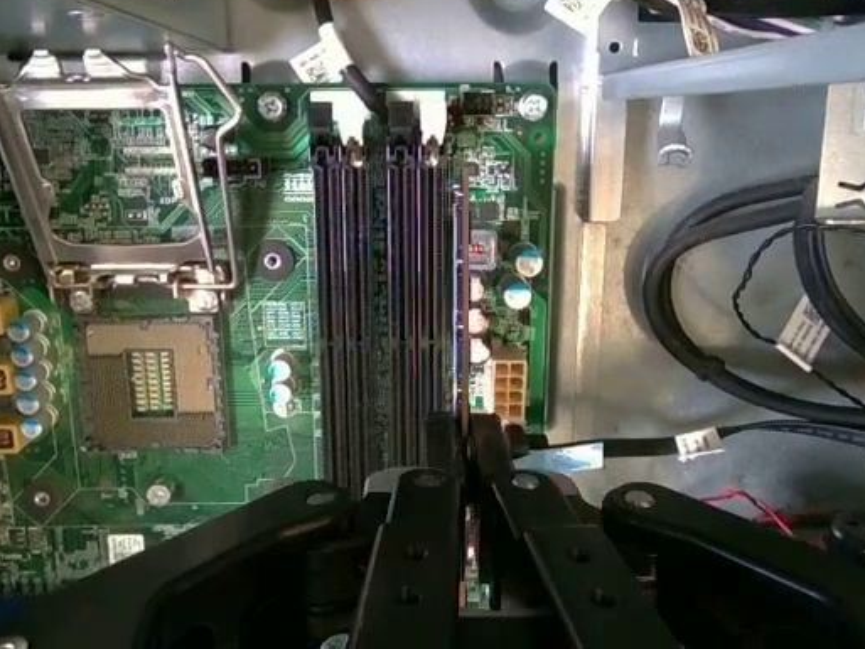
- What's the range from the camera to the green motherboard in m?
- Approximately 0.199 m
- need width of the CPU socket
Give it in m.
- Approximately 0.042 m
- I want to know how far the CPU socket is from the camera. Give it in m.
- Approximately 0.199 m
